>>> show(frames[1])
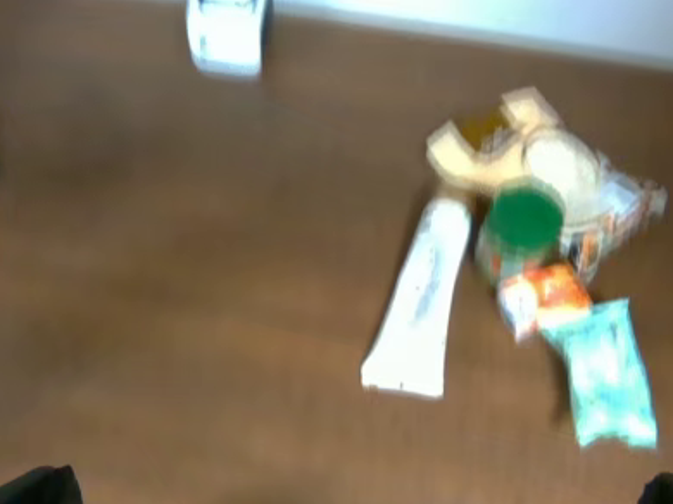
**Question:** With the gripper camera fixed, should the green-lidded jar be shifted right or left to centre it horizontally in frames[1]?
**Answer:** Left.

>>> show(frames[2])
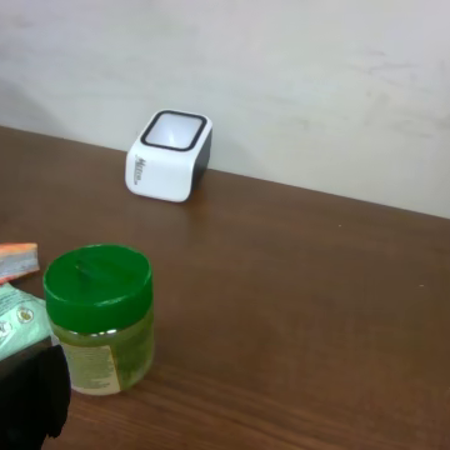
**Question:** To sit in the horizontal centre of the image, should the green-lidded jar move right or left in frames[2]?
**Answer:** Right.

